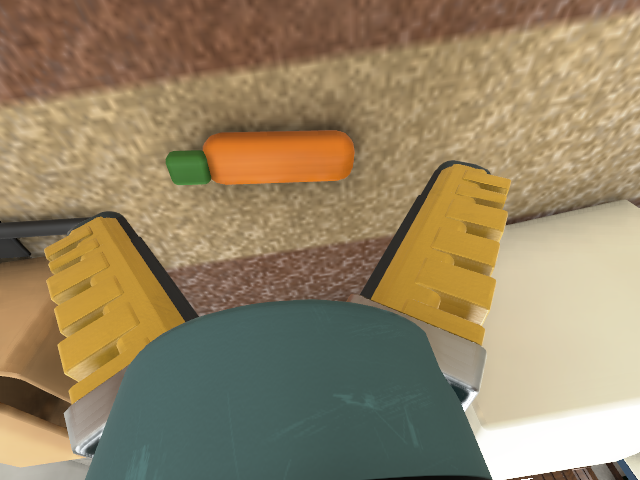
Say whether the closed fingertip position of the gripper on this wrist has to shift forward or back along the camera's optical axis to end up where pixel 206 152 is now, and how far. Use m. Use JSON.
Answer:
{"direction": "forward", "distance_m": 0.018}

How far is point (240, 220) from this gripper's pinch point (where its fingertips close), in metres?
0.080

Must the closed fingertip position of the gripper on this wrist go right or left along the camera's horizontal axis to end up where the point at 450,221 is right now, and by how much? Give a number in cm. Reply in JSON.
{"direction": "right", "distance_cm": 4.9}

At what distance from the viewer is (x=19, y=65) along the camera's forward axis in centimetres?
12.1

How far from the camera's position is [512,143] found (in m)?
0.170

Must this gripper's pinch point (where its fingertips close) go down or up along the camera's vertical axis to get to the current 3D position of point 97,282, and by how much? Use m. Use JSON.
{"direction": "down", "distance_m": 0.020}

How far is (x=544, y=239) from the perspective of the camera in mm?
198

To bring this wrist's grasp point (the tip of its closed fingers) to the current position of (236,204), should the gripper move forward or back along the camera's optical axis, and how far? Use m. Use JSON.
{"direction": "forward", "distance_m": 0.062}

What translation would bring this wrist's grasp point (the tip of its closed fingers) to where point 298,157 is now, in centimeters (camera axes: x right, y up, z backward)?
(0.3, 3.0, -2.2)

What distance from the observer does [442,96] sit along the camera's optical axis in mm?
148

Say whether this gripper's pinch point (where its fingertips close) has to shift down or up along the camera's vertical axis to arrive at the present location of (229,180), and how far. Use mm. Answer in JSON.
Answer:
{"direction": "up", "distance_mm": 20}

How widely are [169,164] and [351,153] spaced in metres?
0.084

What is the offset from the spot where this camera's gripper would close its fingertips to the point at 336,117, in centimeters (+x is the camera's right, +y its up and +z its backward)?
(2.2, 5.4, -3.2)

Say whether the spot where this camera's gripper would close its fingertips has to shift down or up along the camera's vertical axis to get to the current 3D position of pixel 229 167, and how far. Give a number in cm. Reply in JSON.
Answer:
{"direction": "up", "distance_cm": 2.5}

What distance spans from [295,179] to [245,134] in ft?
0.103

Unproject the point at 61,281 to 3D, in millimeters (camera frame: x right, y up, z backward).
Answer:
(-70, -11, -79)

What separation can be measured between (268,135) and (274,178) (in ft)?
0.066

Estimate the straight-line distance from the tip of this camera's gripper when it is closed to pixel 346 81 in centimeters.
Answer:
7.4

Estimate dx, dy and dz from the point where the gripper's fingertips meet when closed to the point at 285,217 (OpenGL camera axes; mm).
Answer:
(-9, 6, -72)

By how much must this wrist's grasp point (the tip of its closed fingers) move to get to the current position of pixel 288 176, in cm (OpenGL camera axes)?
(-0.2, 2.3, -2.8)
